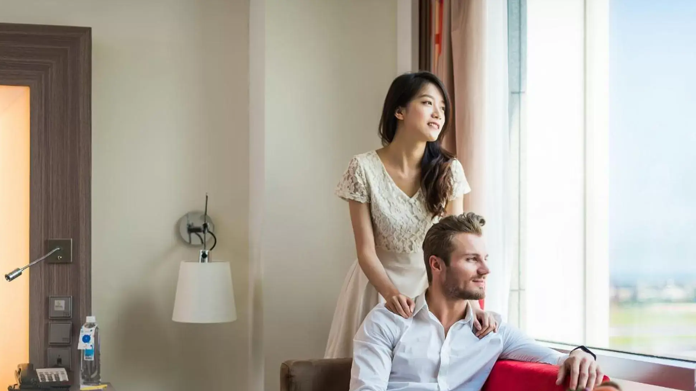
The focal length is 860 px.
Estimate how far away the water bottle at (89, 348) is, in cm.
318.9
